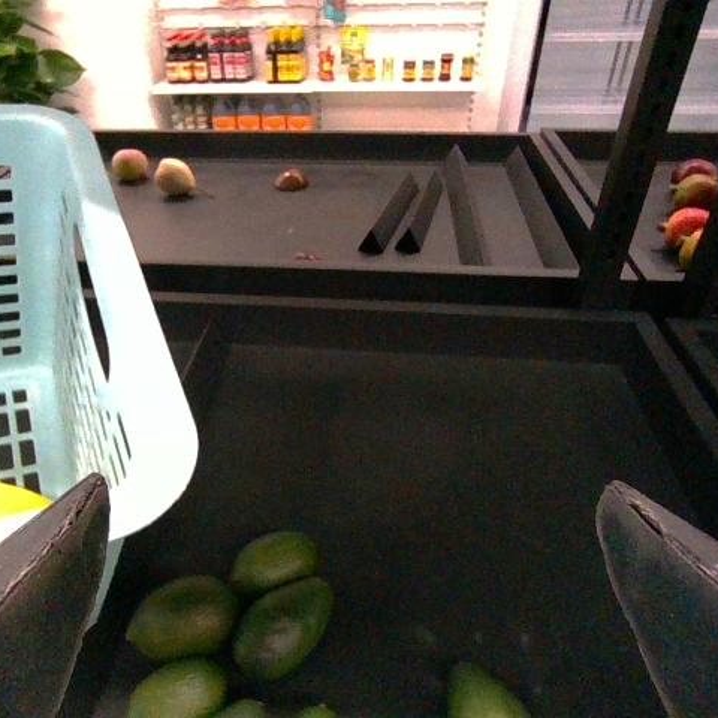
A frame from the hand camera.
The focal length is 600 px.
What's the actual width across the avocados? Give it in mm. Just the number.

55

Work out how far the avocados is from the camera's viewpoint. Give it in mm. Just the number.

457

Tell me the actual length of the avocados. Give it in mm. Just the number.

94

